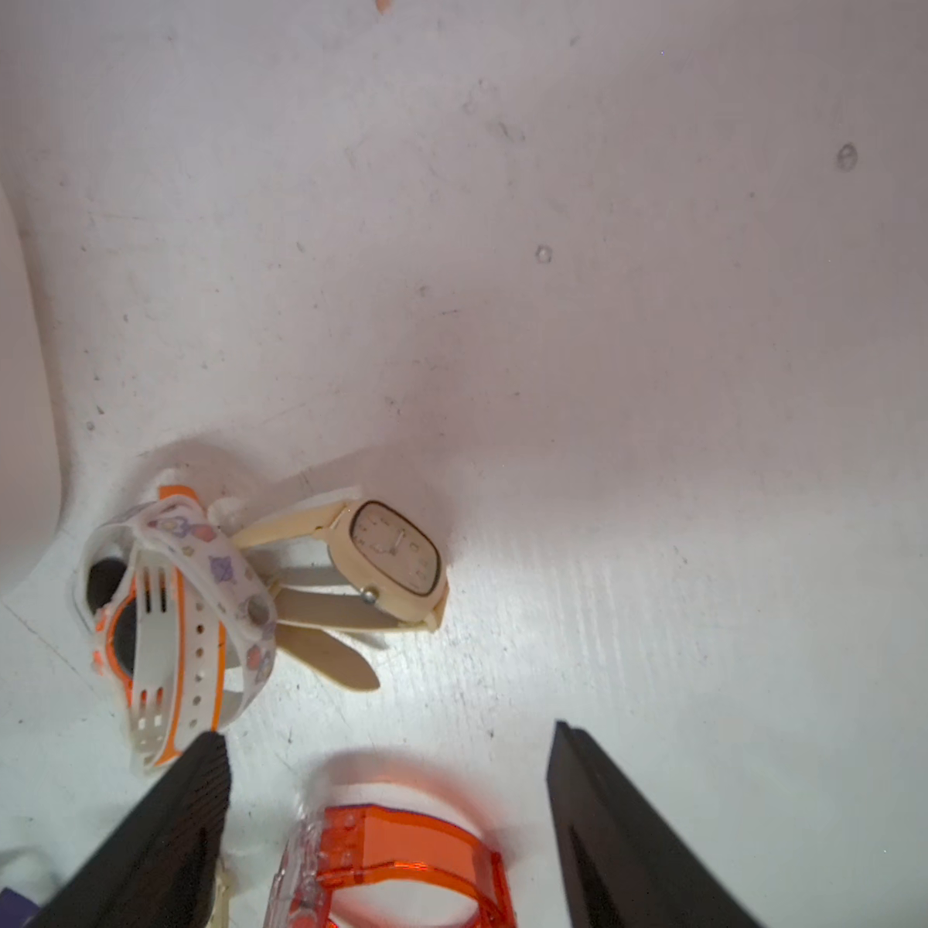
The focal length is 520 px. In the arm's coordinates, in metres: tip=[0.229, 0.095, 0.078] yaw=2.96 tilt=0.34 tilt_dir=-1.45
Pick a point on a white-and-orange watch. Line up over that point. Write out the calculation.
White-and-orange watch: at (152, 636)
Spot straight below the gripper: (430, 603)
Error right in the picture ≈ -0.079 m
Error up in the picture ≈ -0.004 m
Picture right, in the arm's axes = (cos(yaw), sin(yaw)) = (cos(2.96), sin(2.96)) = (-0.984, 0.181)
Picture up, in the arm's axes = (-sin(yaw), cos(yaw)) = (-0.181, -0.984)
Move = error right × picture right + error up × picture up = -0.079 × (-0.984, 0.181) + (-0.004) × (-0.181, -0.984) = (0.078, -0.010) m
Goal = tip + move = (0.229, 0.095) + (0.078, -0.010) = (0.307, 0.085) m
Distance to move = √(0.078² + (-0.010)²) = 0.079 m
Lined up before moving (within 0.02 m)? 0.079 ≥ 0.02, so no
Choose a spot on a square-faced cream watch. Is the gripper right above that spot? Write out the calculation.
Square-faced cream watch: at (394, 549)
Spot straight below the gripper: (430, 603)
Error right in the picture ≈ -0.009 m
Error up in the picture ≈ 0.022 m
Picture right, in the arm's axes = (cos(yaw), sin(yaw)) = (cos(2.96), sin(2.96)) = (-0.984, 0.181)
Picture up, in the arm's axes = (-sin(yaw), cos(yaw)) = (-0.181, -0.984)
Move = error right × picture right + error up × picture up = -0.009 × (-0.984, 0.181) + 0.022 × (-0.181, -0.984) = (0.005, -0.023) m
Goal = tip + move = (0.229, 0.095) + (0.005, -0.023) = (0.234, 0.072) m
Distance to move = √(0.005² + (-0.023)²) = 0.024 m
Lined up (within 0.02 m)? 0.024 ≥ 0.02, so no
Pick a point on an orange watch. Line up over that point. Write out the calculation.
Orange watch: at (386, 844)
Spot straight below the gripper: (430, 603)
Error right in the picture ≈ -0.011 m
Error up in the picture ≈ -0.065 m
Picture right, in the arm's axes = (cos(yaw), sin(yaw)) = (cos(2.96), sin(2.96)) = (-0.984, 0.181)
Picture up, in the arm's axes = (-sin(yaw), cos(yaw)) = (-0.181, -0.984)
Move = error right × picture right + error up × picture up = -0.011 × (-0.984, 0.181) + (-0.065) × (-0.181, -0.984) = (0.023, 0.062) m
Goal = tip + move = (0.229, 0.095) + (0.023, 0.062) = (0.252, 0.157) m
Distance to move = √(0.023² + 0.062²) = 0.066 m
Lined up before moving (within 0.02 m)? 0.066 ≥ 0.02, so no
